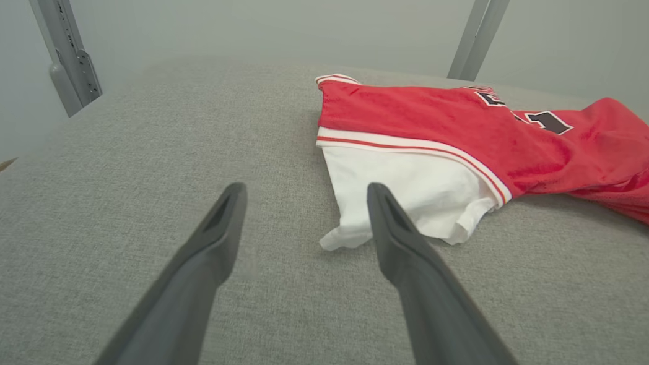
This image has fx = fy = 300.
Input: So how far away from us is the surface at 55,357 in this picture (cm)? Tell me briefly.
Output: Roughly 14.4 centimeters.
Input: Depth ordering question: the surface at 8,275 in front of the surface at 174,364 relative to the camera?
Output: Nope
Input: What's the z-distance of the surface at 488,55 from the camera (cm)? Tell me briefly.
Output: I'd estimate 76.1 centimeters.
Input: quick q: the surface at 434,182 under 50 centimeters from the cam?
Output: Yep
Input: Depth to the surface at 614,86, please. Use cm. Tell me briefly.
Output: Close to 80.2 centimeters.
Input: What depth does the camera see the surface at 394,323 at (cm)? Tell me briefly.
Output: The camera is 18.0 centimeters from the surface at 394,323.
